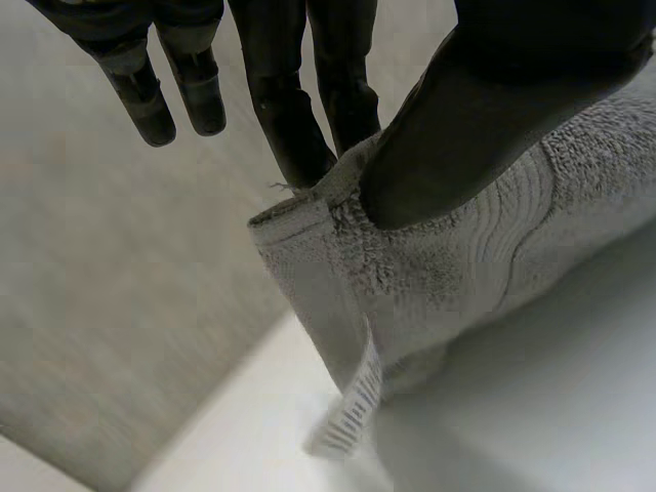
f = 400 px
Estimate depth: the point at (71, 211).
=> about 55.8 centimeters
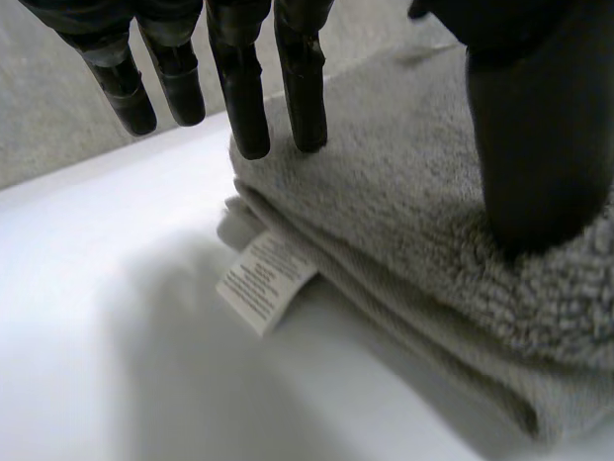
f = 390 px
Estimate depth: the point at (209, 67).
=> about 64.3 centimeters
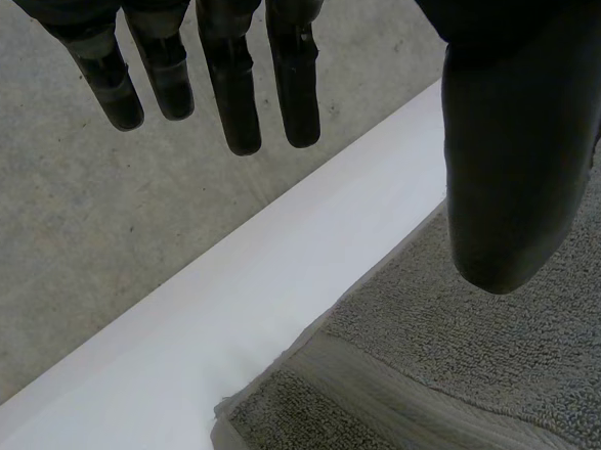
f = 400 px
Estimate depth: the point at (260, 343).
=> about 33.6 centimeters
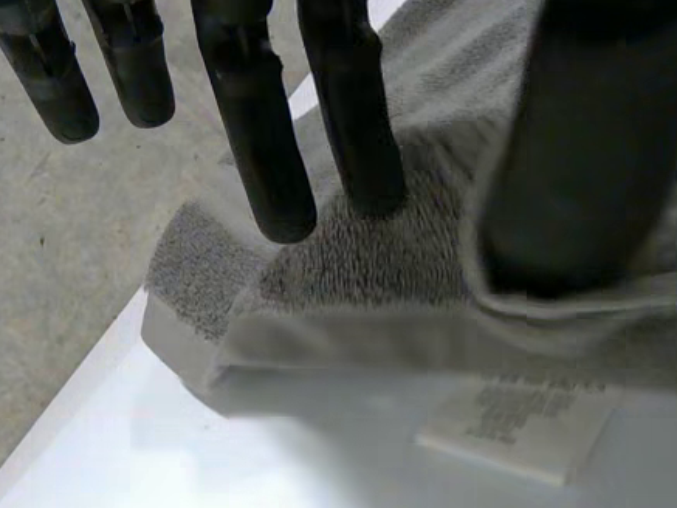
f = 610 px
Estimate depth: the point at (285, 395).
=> about 21.8 centimeters
